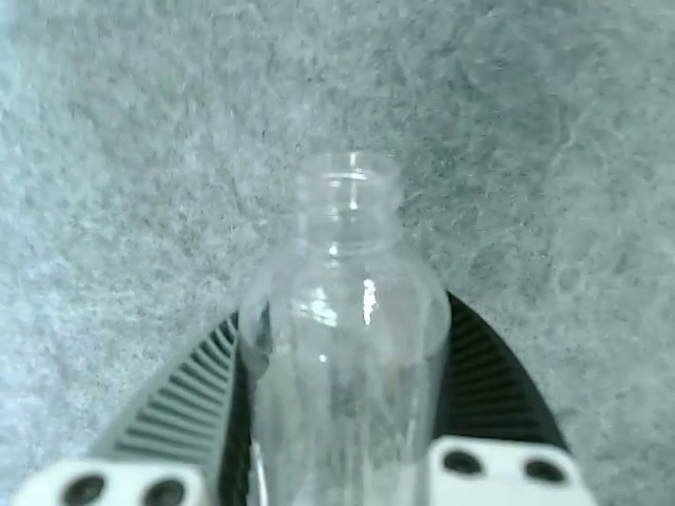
Input: Could you tell me how far apart the spot at 440,209 and the spot at 131,256 really are? Tell me briefly.
Output: Around 15.4 cm.
Input: Could you tell me how far apart the spot at 47,435 and the spot at 205,193 really are? Tell me briefly.
Output: Around 17.0 cm.
Input: Could you tell me how far apart the spot at 596,402 and the spot at 542,268 really are? Tell me briefly.
Output: Around 9.6 cm.
Input: Give me the range from the camera to the spot at 462,228. Tell me briefly.
Output: It's 23.8 cm away.
